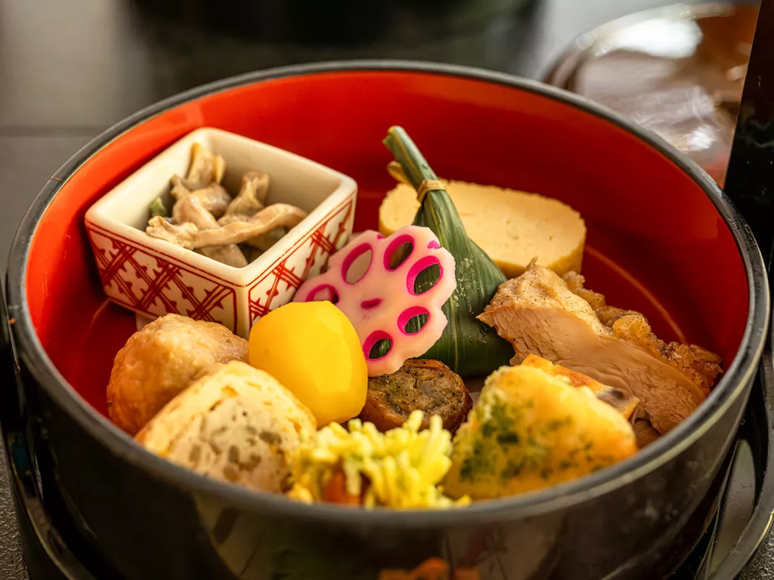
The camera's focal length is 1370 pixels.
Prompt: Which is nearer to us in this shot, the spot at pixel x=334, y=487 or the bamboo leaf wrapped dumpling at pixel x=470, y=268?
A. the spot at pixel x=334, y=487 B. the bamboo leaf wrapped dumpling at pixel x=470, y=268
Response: A. the spot at pixel x=334, y=487

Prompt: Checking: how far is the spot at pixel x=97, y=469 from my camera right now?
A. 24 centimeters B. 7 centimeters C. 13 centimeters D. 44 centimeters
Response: A. 24 centimeters

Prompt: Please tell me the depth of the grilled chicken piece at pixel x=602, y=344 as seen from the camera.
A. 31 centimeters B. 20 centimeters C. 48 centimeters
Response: A. 31 centimeters

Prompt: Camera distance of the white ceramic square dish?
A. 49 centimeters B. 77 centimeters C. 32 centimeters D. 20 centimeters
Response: C. 32 centimeters

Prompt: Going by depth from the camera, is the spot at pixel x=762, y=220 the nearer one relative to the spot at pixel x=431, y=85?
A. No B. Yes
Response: B. Yes

